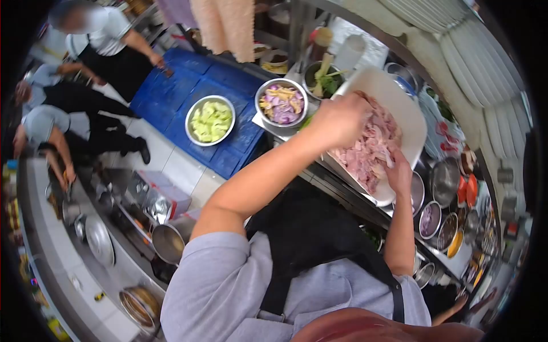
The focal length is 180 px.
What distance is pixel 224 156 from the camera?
0.921 m

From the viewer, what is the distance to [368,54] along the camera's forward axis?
592mm

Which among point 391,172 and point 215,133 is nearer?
point 391,172

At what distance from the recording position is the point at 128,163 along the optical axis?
5.248 feet

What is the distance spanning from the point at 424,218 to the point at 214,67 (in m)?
1.457

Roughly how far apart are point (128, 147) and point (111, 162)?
1.331ft

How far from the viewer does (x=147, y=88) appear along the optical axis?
3.212ft

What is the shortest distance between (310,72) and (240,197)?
21.14 inches

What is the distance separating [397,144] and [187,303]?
735 mm

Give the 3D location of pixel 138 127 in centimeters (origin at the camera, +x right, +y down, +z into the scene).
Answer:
(-159.0, -55.2, 162.6)

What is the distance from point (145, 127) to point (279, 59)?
173.3 centimetres

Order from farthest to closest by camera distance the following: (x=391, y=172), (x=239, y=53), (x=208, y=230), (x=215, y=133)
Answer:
1. (x=215, y=133)
2. (x=239, y=53)
3. (x=391, y=172)
4. (x=208, y=230)

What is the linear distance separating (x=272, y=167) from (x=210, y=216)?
131 mm

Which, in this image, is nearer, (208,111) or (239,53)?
(239,53)

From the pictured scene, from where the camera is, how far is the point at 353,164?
0.516m

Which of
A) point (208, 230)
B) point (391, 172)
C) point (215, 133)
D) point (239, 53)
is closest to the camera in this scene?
point (208, 230)

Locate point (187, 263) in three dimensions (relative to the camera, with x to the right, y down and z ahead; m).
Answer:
(-0.114, 0.124, 0.198)

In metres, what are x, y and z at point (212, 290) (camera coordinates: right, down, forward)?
(-0.065, 0.133, 0.158)

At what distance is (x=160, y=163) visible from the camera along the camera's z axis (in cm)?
161.5

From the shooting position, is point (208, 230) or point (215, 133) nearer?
point (208, 230)

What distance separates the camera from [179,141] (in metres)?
0.985

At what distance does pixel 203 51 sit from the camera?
0.965m

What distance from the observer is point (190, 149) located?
0.970m
